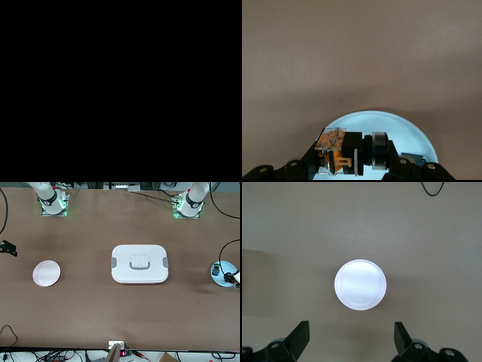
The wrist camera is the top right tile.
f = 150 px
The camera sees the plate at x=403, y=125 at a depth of 20.5 centimetres.
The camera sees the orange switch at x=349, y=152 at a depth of 12.2 centimetres.
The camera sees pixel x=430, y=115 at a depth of 20.6 centimetres.
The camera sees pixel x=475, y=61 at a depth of 18.9 centimetres.
